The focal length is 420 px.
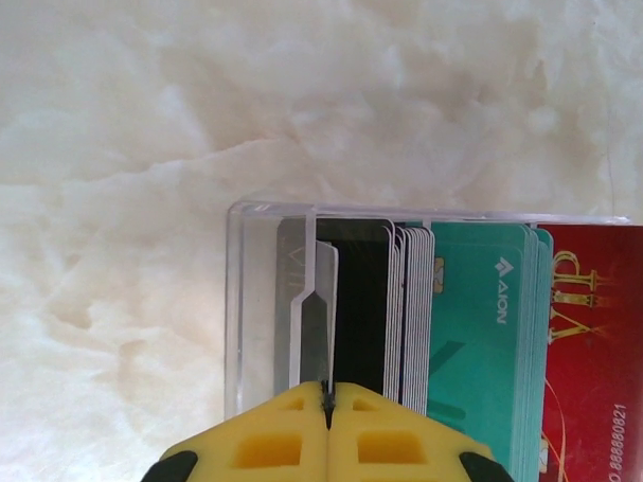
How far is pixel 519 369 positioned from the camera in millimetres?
115

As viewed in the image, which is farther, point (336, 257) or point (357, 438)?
point (336, 257)

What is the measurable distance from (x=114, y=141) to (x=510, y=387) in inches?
5.71

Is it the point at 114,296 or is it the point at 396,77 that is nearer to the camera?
the point at 114,296

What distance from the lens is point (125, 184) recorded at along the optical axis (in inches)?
5.56

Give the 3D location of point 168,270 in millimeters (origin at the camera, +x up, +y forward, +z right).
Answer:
(-10, 147, -54)

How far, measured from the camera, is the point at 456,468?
0.191 ft

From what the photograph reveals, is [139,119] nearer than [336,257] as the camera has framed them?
No

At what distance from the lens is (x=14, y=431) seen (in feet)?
0.440

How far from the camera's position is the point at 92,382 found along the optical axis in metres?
0.141

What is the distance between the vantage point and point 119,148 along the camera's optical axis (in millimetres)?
140

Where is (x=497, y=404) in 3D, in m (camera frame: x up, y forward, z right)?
(-0.047, 0.117, 0.050)

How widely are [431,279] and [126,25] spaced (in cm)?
12.8

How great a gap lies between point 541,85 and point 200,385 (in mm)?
198

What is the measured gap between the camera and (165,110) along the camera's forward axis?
144 mm

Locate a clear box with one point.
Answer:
[237, 308]

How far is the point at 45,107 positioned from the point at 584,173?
0.752ft

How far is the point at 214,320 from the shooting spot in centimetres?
15.2

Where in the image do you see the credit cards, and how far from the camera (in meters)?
[454, 340], 0.123 meters
